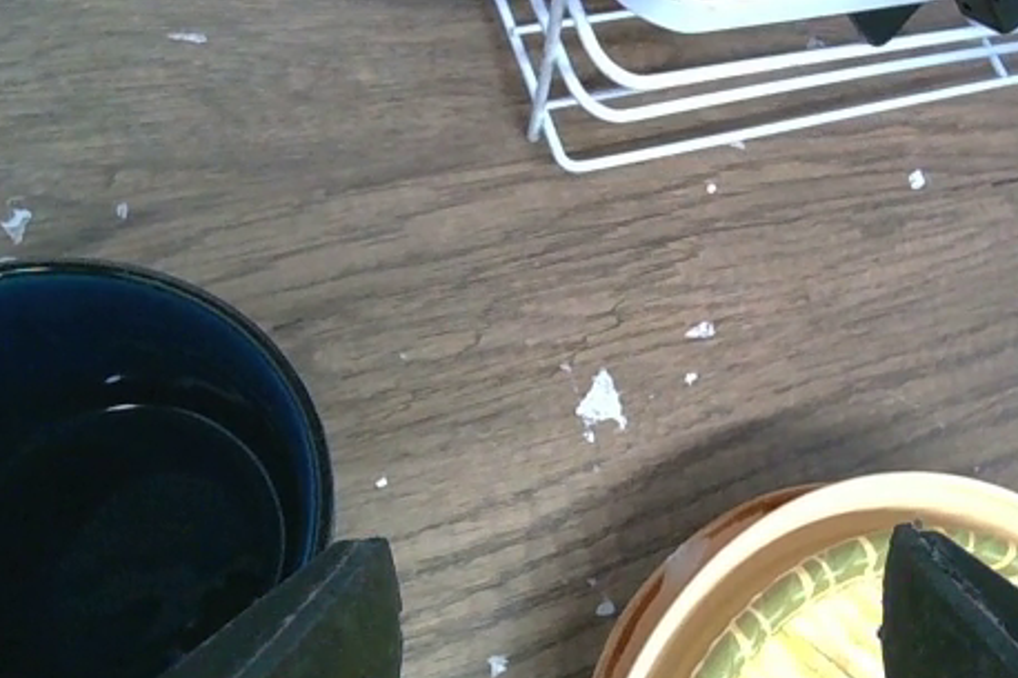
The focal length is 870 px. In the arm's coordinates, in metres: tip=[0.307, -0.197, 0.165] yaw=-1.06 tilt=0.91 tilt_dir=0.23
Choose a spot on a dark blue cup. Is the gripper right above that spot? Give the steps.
Dark blue cup: at (94, 530)
Spot straight below the gripper: (444, 629)
Error right in the picture ≈ -0.085 m
Error up in the picture ≈ 0.020 m
Picture right, in the arm's axes = (cos(yaw), sin(yaw)) = (cos(-1.06), sin(-1.06)) = (0.489, -0.872)
Picture up, in the arm's axes = (-sin(yaw), cos(yaw)) = (0.872, 0.489)
Move = error right × picture right + error up × picture up = -0.085 × (0.489, -0.872) + 0.020 × (0.872, 0.489) = (-0.024, 0.084) m
Goal = tip + move = (0.307, -0.197) + (-0.024, 0.084) = (0.283, -0.113) m
Length of the move = √((-0.024)² + 0.084²) = 0.087 m
Lined up (within 0.02 m)? 0.087 ≥ 0.02, so no
